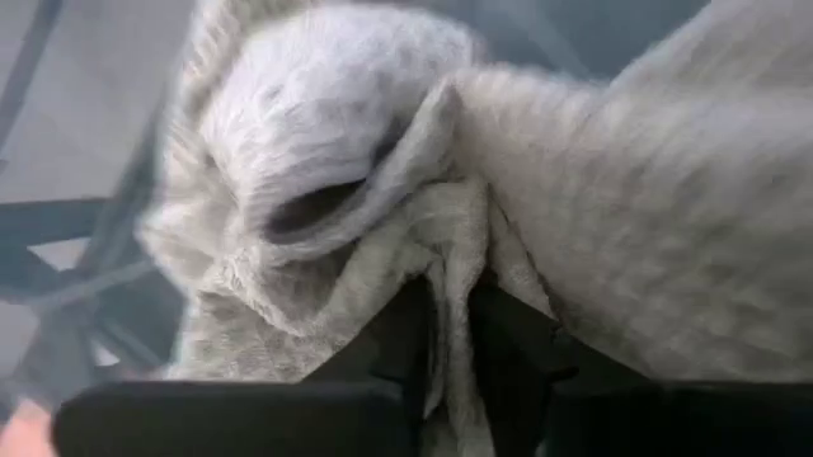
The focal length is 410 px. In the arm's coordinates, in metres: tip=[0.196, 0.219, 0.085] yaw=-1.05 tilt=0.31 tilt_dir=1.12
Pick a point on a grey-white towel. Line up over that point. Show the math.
Grey-white towel: at (451, 319)
Going straight down, the gripper lands at: (448, 304)
Gap right in the picture ≈ 0.003 m
Gap up in the picture ≈ 0.003 m
Picture right, in the arm's axes = (cos(yaw), sin(yaw)) = (cos(-1.05), sin(-1.05)) = (0.498, -0.867)
Picture up, in the arm's axes = (-sin(yaw), cos(yaw)) = (0.867, 0.498)
Move = gap right × picture right + gap up × picture up = 0.003 × (0.498, -0.867) + 0.003 × (0.867, 0.498) = (0.004, -0.001) m
Target = tip + move = (0.196, 0.219) + (0.004, -0.001) = (0.200, 0.218) m
Distance to move = √(0.004² + (-0.001)²) = 0.004 m
Lined up before moving (within 0.02 m)? 0.004 < 0.02, so yes
